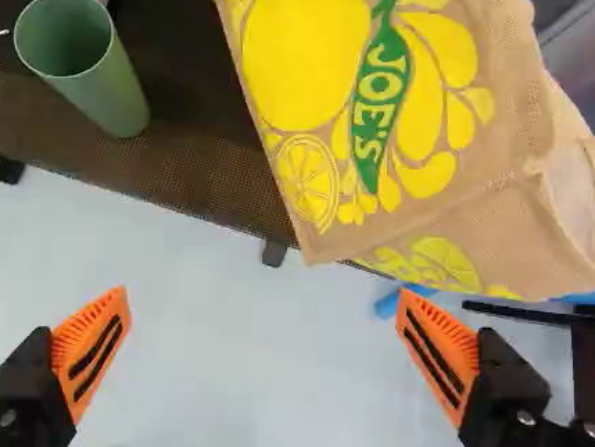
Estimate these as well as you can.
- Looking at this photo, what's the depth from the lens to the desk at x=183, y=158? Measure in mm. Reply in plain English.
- Seen from the camera, the desk at x=183, y=158 lies at a depth of 443 millimetres.
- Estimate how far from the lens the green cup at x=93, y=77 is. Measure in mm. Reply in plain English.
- The green cup at x=93, y=77 has a depth from the camera of 285 millimetres.
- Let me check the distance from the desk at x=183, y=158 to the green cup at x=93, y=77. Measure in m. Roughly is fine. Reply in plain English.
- The vector from the desk at x=183, y=158 to the green cup at x=93, y=77 has a length of 0.17 metres.
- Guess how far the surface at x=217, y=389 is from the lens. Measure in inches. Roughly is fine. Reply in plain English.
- The distance from the camera to the surface at x=217, y=389 is 39 inches.
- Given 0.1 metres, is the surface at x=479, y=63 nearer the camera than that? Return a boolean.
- false
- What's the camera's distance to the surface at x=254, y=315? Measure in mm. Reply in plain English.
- In this image, the depth of the surface at x=254, y=315 is roughly 1029 millimetres.
